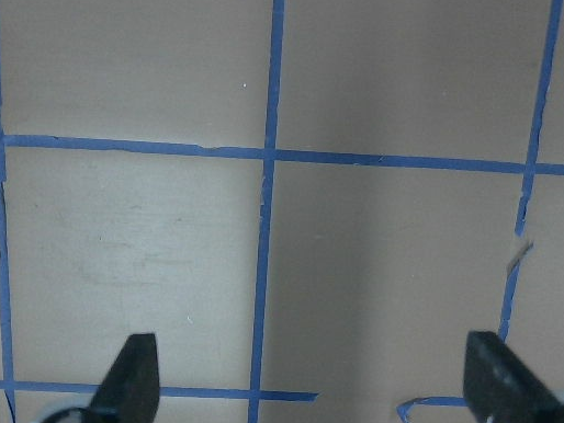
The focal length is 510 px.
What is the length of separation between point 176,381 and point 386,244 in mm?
240

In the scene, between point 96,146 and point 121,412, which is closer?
point 121,412

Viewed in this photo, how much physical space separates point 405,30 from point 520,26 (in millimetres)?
104

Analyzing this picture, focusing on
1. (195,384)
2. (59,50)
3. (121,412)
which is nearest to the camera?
(121,412)

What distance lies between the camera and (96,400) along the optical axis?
0.105 m

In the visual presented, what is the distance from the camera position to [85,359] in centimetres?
47.5

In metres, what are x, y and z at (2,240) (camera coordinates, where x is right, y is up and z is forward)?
(-0.255, -0.027, 0.457)

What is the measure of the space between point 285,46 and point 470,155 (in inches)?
7.66

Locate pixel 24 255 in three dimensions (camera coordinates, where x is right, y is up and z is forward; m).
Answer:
(-0.237, -0.041, 0.460)

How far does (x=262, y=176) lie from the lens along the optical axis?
463mm

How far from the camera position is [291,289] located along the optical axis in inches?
18.77

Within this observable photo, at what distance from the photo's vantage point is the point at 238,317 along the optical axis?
477 millimetres

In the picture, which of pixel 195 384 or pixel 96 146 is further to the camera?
pixel 195 384

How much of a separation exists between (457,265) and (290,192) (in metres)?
0.173

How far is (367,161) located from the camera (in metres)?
0.466

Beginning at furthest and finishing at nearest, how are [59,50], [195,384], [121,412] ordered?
[195,384]
[59,50]
[121,412]

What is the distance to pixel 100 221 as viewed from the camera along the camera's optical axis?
460mm

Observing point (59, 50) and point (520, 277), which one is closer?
point (59, 50)

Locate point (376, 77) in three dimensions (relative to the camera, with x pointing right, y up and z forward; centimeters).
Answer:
(8.5, 12.0, 45.9)

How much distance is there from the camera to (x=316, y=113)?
0.459 m

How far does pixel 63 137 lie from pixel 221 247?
6.77 inches

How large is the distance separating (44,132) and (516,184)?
1.419 ft

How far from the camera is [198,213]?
0.464m
